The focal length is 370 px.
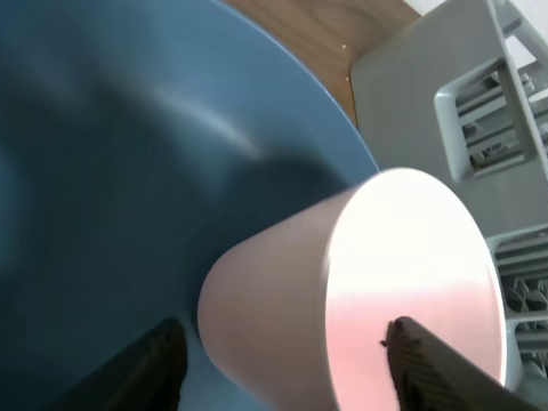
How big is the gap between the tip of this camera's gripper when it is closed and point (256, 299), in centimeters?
1.2

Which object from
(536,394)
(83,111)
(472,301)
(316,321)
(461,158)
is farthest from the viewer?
(461,158)

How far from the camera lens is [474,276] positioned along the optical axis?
0.115 metres

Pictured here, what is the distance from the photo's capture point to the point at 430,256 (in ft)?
0.390

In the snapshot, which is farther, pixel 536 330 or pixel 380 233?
pixel 536 330

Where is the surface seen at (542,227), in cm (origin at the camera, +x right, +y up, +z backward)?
(12.5, -1.0, -16.7)

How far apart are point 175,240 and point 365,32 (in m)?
0.264

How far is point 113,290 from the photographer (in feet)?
0.440

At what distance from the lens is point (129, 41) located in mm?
136

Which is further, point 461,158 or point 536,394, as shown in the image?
point 461,158

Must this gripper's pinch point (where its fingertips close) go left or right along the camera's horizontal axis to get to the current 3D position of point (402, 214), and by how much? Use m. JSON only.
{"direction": "right", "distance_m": 0.037}

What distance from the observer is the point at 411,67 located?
0.788 ft

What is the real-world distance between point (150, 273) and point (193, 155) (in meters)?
0.055

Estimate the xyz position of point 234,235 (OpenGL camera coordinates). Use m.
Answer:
(-0.018, -0.014, -0.170)

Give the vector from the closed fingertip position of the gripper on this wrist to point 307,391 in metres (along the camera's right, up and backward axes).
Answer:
(0.006, -0.008, 0.012)

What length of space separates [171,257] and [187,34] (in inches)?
3.44

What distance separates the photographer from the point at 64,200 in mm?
132

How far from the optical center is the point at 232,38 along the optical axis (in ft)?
0.487

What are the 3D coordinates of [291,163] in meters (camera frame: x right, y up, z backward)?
(0.009, 0.020, -0.180)

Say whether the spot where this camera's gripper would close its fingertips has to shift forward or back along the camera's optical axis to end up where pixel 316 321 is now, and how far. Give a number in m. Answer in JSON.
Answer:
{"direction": "back", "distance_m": 0.019}

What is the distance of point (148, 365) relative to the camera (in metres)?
0.071

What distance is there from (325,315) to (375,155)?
193 mm

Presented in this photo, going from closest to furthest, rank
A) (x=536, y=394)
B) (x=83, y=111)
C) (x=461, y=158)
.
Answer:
(x=83, y=111), (x=536, y=394), (x=461, y=158)

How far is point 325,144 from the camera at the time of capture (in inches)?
6.86

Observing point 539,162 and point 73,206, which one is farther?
point 539,162

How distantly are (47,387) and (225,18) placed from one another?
0.140 meters

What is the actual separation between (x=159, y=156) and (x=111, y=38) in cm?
4.9
